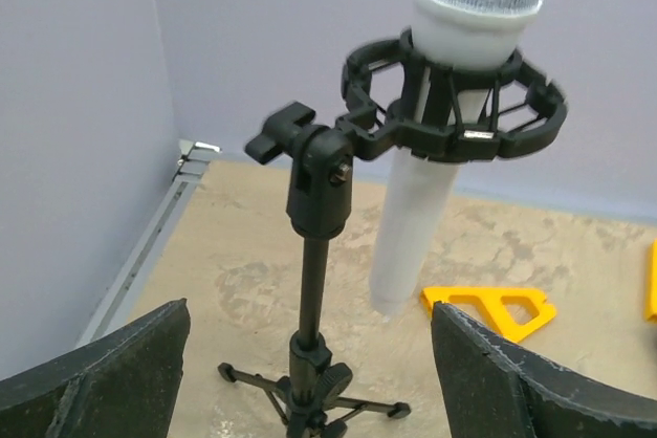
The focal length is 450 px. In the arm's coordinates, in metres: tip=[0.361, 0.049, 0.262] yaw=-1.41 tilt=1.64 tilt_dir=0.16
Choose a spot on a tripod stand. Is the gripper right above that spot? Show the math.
Tripod stand: pixel (314, 206)
Going straight down, the gripper lands: below the image
Error right in the image ≈ 0.001 m
Error up in the image ≈ 0.028 m
Image right, in the arm's axes = (cos(yaw), sin(yaw)) = (cos(-1.41), sin(-1.41)) = (0.160, -0.987)
Image up, in the arm's axes = (-sin(yaw), cos(yaw)) = (0.987, 0.160)
Move = error right * image right + error up * image up = 0.001 * (0.160, -0.987) + 0.028 * (0.987, 0.160) = (0.028, 0.003) m
Target = tip + move = (0.361, 0.049) + (0.028, 0.003) = (0.389, 0.052) m
Distance to move = sqrt(0.028^2 + 0.003^2) = 0.028 m
Lined up (within 0.02 m)? 0.028 >= 0.02, so no
